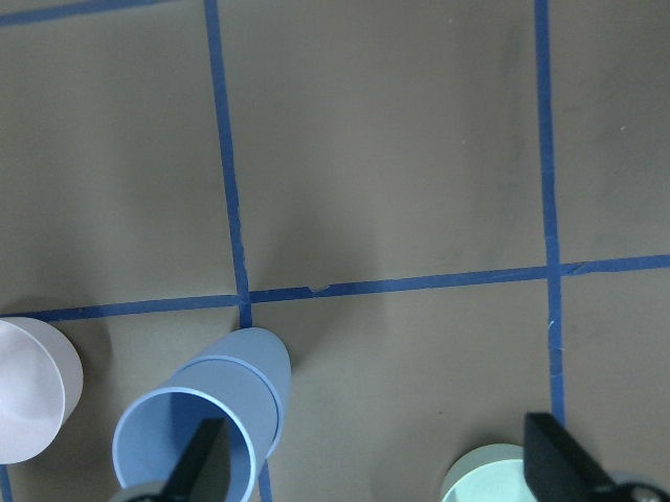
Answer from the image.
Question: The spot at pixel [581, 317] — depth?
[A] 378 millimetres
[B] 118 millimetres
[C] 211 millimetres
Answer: [A]

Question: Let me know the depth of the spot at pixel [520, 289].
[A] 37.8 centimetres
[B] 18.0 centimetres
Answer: [A]

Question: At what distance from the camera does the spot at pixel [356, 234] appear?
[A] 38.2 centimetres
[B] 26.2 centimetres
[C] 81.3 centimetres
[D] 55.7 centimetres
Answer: [A]

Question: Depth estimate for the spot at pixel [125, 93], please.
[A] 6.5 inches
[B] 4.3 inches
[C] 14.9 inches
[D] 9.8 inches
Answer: [C]

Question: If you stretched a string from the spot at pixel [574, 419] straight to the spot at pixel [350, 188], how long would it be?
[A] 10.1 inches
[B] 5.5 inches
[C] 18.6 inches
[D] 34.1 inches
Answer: [A]

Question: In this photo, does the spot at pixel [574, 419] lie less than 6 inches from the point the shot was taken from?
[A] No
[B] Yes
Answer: [A]

